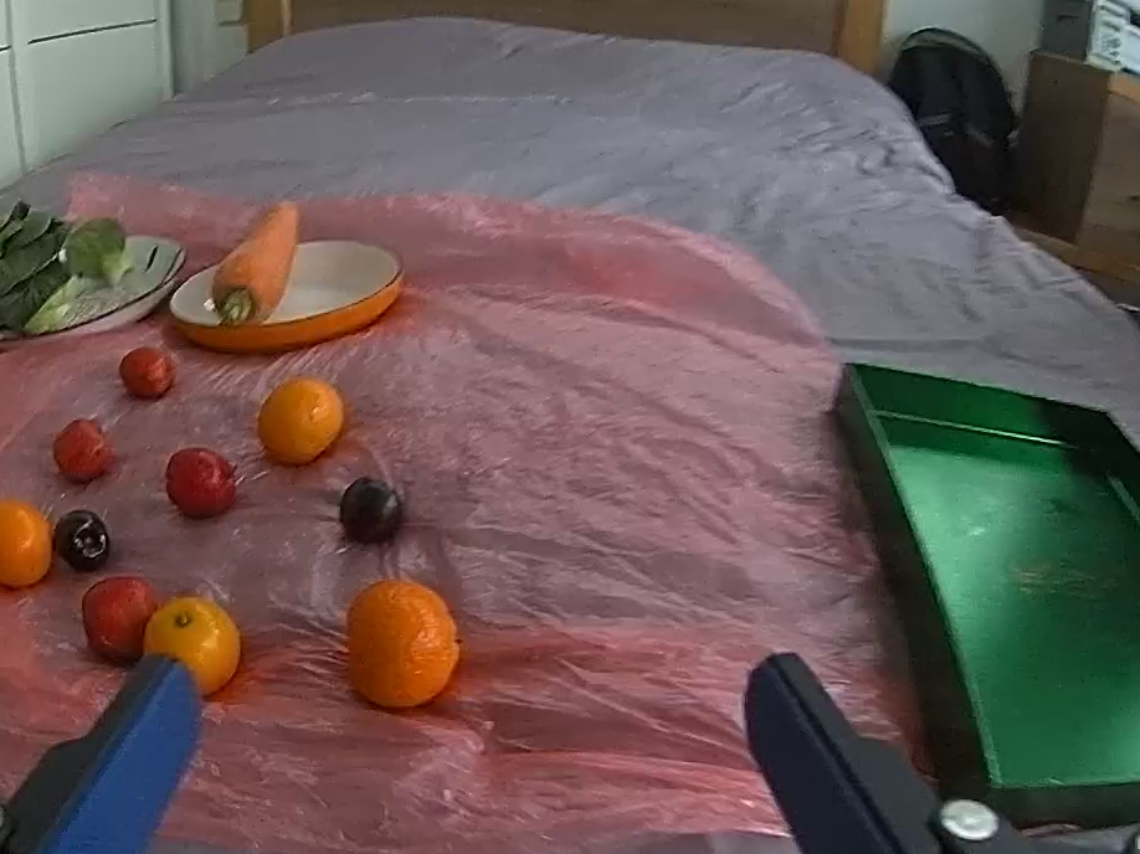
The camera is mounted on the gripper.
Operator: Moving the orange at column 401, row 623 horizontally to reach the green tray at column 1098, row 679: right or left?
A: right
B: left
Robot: A
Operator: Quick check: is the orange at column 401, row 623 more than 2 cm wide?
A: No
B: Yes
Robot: B
